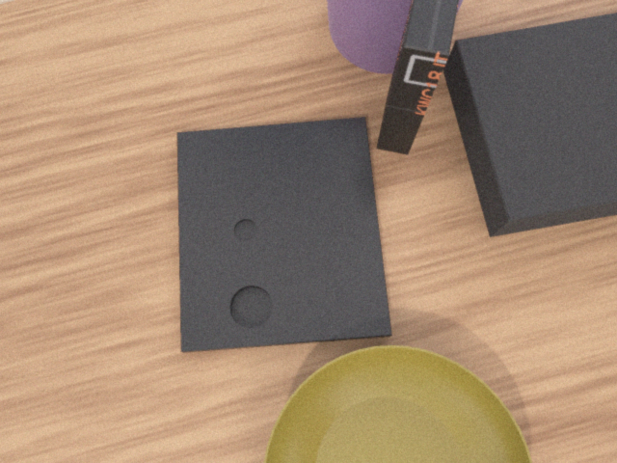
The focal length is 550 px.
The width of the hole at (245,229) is 0.013 m.
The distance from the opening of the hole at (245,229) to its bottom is 0.003 m.
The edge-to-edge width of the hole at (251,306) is 0.023 m.
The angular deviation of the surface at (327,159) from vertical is 90°.
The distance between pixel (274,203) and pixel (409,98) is 0.095 m.
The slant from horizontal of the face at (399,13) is 89°.
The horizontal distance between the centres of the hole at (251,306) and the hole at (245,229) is 0.044 m.
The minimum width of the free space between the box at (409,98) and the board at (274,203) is 0.005 m.
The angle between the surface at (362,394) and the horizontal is 29°.
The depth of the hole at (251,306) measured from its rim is 0.007 m.
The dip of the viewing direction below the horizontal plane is 74°.
